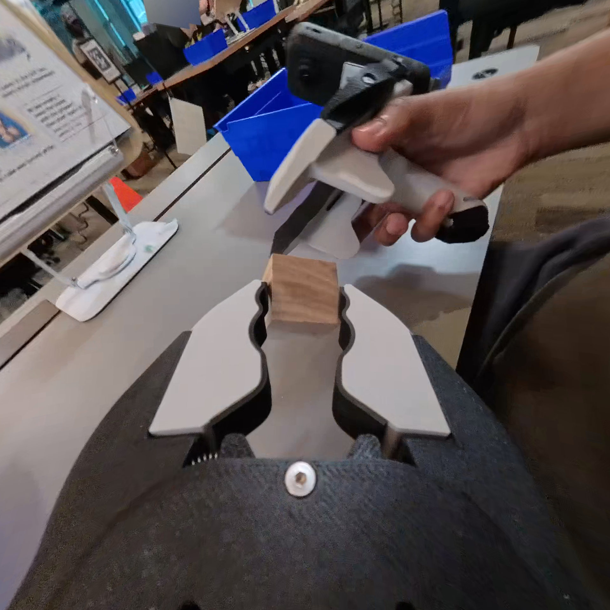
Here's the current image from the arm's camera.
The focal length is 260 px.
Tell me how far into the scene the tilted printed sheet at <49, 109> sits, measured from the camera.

Approx. 32.7 centimetres

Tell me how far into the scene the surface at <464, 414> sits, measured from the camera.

Approx. 6.6 centimetres

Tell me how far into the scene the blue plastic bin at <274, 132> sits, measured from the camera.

Approx. 36.0 centimetres

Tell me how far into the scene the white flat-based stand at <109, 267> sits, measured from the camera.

Approx. 45.2 centimetres

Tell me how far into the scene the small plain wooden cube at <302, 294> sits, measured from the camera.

Approx. 13.4 centimetres

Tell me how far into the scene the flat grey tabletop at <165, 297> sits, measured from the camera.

Approx. 35.8 centimetres

